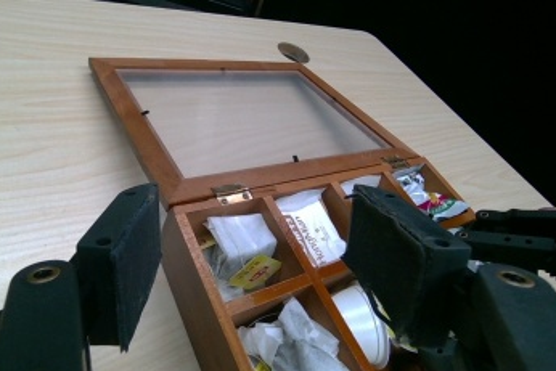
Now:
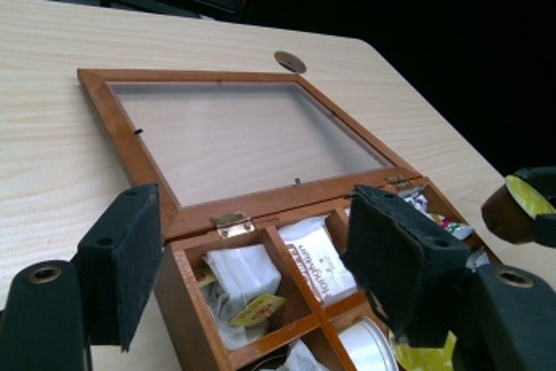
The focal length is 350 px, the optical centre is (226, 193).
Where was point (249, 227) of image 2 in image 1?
[248, 196]
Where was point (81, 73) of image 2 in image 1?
[92, 61]
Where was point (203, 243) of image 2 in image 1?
[203, 208]
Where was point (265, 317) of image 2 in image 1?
[263, 279]
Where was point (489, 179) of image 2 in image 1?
[492, 165]
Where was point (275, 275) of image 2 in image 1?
[271, 240]
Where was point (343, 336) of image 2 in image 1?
[336, 298]
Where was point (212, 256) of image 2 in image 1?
[212, 221]
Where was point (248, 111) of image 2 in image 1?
[251, 98]
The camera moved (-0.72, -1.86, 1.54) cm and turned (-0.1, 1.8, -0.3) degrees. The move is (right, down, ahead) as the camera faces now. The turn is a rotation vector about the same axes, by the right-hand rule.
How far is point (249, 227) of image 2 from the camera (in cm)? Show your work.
Same point in image 1: (248, 196)
Lens distortion: small
With the camera's turn undone = (248, 196) rotated by (0.1, -1.8, 0.3) degrees = (237, 195)
Shift in y = 195 − 227 = -32 px
Pixels from centre = 195 − 193 = 2 px
Depth = (focal length × move down − pixels from centre × move ahead) / shift = (350 × (-1.86) − 2 × 1.54) / (-32) = (-651 − 3.08) / (-32) = -654.08 / (-32) = 20.4 cm
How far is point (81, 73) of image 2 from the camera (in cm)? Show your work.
Same point in image 1: (92, 61)
Lens distortion: small
With the camera's turn undone = (92, 61) rotated by (0.1, -1.8, 0.3) degrees = (80, 58)
Shift in y = 58 − 73 = -15 px
Pixels from centre = 58 − 193 = -135 px
Depth = (focal length × move down − pixels from centre × move ahead) / shift = (350 × (-1.86) − (-135) × 1.54) / (-15) = (-651 − (-207.9)) / (-15) = -443.1 / (-15) = 29.5 cm
